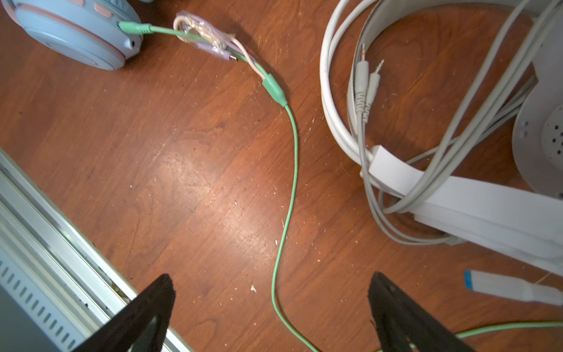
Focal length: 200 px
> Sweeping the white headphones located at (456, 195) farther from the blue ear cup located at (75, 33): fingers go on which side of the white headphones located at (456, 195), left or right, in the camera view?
left
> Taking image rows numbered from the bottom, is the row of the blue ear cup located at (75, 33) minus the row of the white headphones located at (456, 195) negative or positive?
positive
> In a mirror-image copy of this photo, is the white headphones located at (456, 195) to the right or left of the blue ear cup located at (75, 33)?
left
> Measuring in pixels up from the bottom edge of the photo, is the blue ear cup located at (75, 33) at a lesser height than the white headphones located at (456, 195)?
no
